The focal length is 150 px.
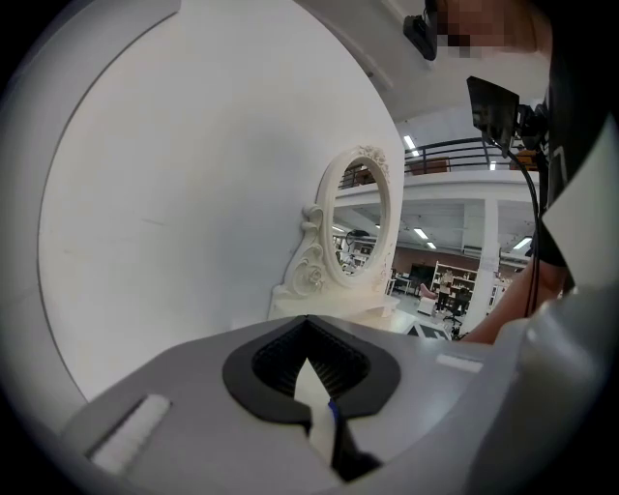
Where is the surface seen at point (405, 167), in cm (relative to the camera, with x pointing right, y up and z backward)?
(227.5, 177.8, -274.2)

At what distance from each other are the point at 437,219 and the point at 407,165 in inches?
71.10

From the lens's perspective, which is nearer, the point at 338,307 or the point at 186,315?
the point at 186,315

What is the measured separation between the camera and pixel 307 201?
1.651 feet

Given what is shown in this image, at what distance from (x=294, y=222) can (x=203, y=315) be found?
0.406 m

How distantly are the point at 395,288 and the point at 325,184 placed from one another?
6479mm

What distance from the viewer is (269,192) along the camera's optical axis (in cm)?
42.3

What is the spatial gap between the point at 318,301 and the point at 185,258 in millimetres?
461

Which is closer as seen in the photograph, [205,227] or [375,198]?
[205,227]

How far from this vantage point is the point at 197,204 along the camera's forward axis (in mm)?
318

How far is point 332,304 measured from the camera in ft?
1.762

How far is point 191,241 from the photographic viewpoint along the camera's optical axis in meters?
0.322

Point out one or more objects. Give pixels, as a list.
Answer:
- ornate oval mirror [357,223]

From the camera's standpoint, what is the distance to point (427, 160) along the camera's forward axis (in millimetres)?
2312

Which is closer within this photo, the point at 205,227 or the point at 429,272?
the point at 205,227

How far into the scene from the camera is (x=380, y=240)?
79.5 centimetres

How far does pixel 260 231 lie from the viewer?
426 millimetres

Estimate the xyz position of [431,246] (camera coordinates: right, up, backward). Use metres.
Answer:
(4.918, -0.035, -4.706)
